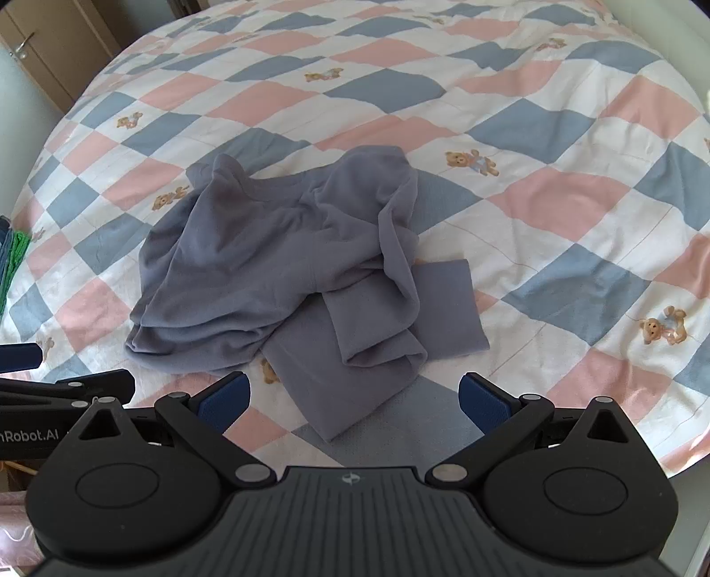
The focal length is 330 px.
what is distance of the surface at (221, 277) to the camera
Give it in millimetres. Leave out the unit.
373
Say the depth of the surface at (396, 58). Give it in millimetres. Leave out the unit.
521
What's the camera depth reading for the surface at (499, 75) in millimetres? Leave out the unit.
472
Give the depth of the surface at (442, 244) relative to the camera. Give it in millimetres. Leave out the unit.
373
What's the depth to the surface at (150, 107) in millimetres? Leave out the unit.
575
Assess if the surface at (311, 35) is at a larger distance from the camera than the surface at (342, 342).
Yes
